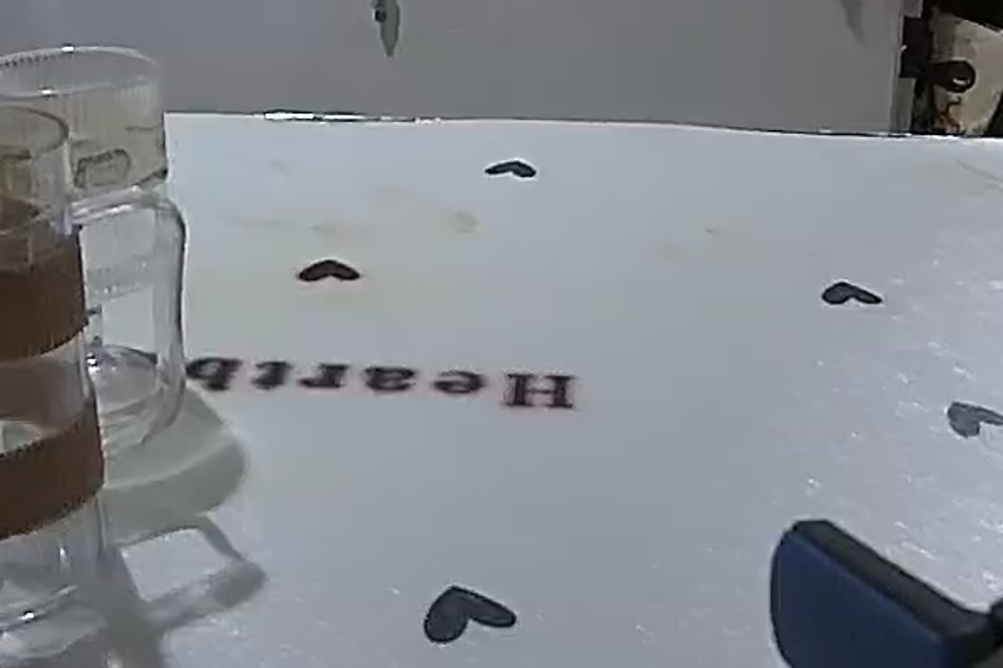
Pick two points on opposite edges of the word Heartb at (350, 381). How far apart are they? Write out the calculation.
Real span: about 14.7 cm
Endpoints: (187, 374), (573, 392)
Span in the image = sqrt((573 - 187)^2 + (392 - 374)^2) = 386 px
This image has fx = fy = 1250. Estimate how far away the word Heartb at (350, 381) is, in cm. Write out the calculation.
Distance from the camera = focal length * real span / span in the image = 1250 * 14.7 / 386 = 47.6 cm
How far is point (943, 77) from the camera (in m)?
1.368
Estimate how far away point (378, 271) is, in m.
0.568
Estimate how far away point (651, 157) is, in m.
0.714
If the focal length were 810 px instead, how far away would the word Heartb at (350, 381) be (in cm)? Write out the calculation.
Distance from the camera = focal length * real span / span in the image = 810 * 14.7 / 386 = 30.8 cm
